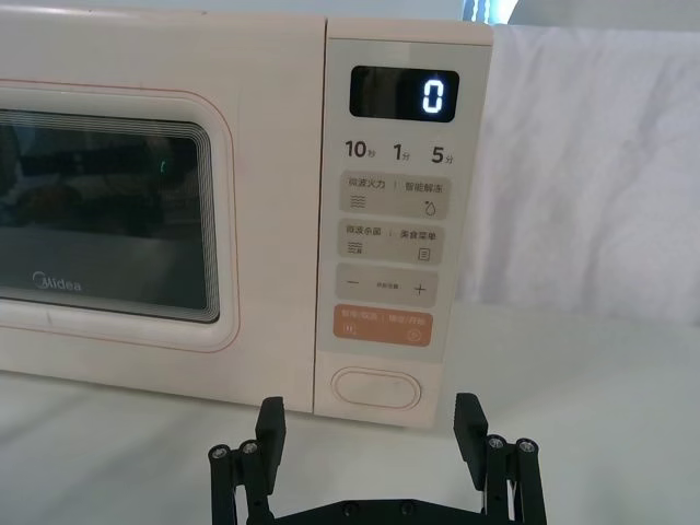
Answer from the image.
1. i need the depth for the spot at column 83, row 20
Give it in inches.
About 8.5 in.
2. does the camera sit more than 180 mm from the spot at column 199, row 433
Yes.
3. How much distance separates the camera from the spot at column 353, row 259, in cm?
24.5 cm or so.
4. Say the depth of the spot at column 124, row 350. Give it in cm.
The depth is 29.3 cm.
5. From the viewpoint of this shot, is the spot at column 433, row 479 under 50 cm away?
Yes.
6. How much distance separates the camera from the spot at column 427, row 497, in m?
Its depth is about 0.252 m.
